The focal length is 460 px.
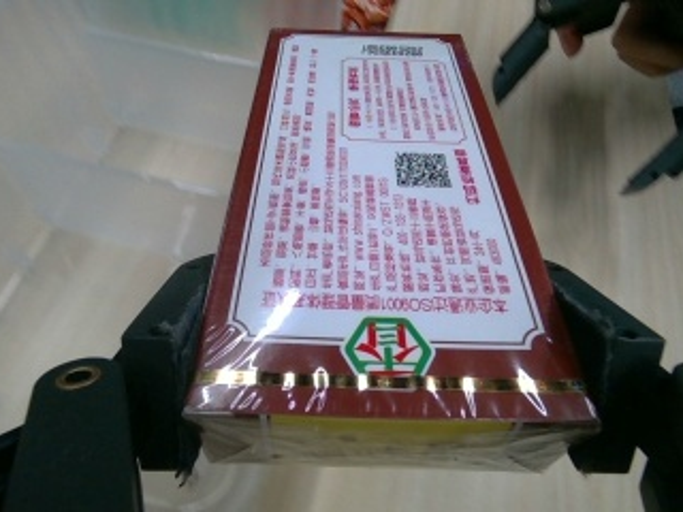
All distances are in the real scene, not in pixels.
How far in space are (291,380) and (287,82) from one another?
80mm

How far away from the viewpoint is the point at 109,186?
0.601 ft

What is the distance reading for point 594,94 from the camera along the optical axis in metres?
0.333

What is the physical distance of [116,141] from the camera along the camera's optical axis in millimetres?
258

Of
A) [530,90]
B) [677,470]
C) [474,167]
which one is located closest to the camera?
[677,470]

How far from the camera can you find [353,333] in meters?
0.073

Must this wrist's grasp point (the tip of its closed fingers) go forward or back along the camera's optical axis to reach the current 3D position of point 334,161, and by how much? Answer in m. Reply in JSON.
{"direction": "back", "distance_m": 0.017}

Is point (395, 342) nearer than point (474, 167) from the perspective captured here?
Yes

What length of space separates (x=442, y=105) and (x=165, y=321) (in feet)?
0.264

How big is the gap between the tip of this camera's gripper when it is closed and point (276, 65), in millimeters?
65

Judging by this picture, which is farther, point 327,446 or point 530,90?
point 530,90

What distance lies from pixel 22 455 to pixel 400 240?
0.064 meters

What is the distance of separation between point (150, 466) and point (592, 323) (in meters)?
0.071

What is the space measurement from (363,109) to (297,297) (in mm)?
53

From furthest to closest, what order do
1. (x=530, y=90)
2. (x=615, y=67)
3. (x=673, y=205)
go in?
(x=615, y=67)
(x=530, y=90)
(x=673, y=205)

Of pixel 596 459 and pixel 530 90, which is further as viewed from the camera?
pixel 530 90

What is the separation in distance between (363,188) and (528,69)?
0.189 metres

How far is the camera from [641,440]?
71mm

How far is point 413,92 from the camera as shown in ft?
0.380

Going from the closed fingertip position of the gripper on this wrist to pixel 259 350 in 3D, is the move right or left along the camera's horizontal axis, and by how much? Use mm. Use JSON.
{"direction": "left", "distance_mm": 18}

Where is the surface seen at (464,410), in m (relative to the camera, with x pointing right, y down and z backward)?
(0.017, 0.022, -0.067)

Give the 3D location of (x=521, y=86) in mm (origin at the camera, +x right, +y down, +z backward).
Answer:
(126, -119, -327)

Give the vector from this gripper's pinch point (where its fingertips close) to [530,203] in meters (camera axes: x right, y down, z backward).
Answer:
(0.103, -0.038, -0.158)

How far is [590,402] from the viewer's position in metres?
0.069

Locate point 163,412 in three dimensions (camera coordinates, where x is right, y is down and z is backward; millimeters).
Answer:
(-26, 23, -67)

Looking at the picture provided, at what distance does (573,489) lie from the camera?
0.192m

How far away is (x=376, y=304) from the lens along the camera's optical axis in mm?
77
